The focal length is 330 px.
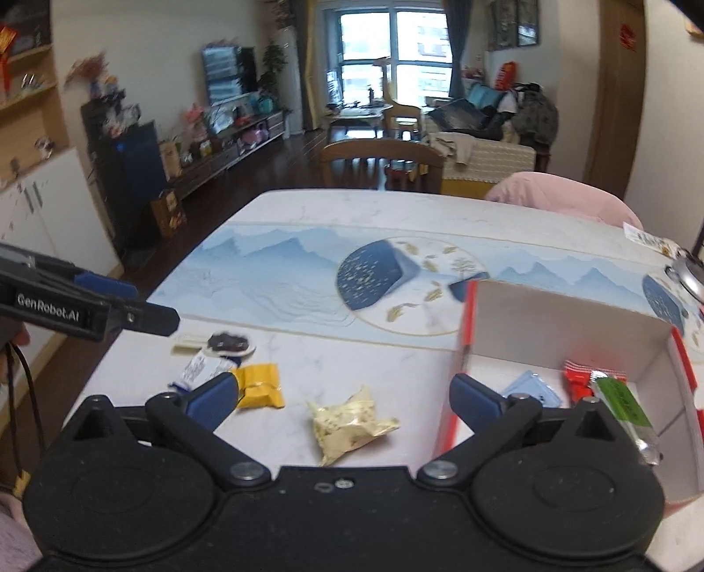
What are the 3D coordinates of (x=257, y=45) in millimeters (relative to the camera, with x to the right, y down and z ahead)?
(-1202, -3462, 3355)

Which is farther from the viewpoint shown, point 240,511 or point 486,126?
point 486,126

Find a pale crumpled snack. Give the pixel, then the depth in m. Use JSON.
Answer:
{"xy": [348, 425], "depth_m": 0.273}

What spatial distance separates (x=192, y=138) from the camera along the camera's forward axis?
2734 millimetres

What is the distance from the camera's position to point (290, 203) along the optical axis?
732 millimetres

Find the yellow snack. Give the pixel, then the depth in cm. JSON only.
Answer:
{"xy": [260, 385], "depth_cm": 33.7}

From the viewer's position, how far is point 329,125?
327.6 cm

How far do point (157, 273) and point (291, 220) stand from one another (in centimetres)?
161.4

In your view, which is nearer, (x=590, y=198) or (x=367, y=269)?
(x=367, y=269)

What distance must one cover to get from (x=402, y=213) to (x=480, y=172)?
153.1cm

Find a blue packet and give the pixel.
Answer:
(533, 394)

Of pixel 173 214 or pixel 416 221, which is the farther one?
pixel 173 214

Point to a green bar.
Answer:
[621,403]

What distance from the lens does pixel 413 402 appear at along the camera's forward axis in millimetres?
336

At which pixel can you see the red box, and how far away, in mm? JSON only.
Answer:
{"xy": [572, 326], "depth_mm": 301}

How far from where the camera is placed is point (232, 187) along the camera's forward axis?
2.903 metres

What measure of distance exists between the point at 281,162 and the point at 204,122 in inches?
39.03

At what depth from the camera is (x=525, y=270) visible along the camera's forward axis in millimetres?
499

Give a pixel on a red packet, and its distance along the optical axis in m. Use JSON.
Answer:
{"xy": [581, 381], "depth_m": 0.292}

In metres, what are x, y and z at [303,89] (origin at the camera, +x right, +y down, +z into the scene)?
(-0.622, -3.107, 4.111)

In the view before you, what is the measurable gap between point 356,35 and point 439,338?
5151 millimetres

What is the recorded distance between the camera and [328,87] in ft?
13.795

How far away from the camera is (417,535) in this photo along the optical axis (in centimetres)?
4.1
